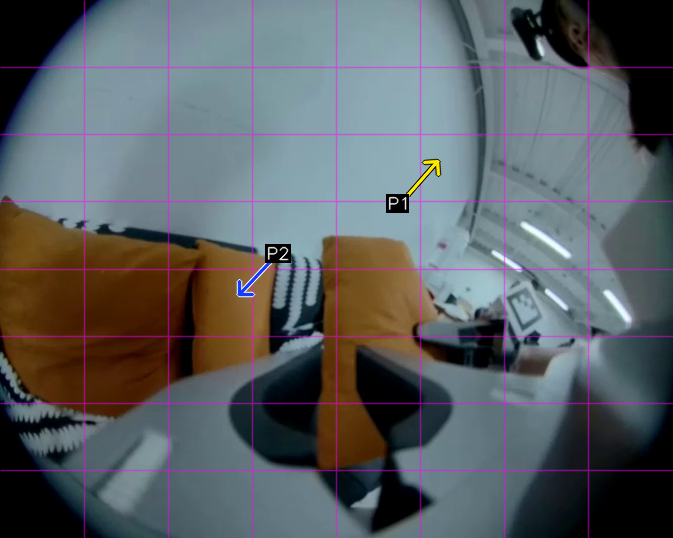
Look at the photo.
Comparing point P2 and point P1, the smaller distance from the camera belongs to point P2.
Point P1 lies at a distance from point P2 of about 1352 millimetres.
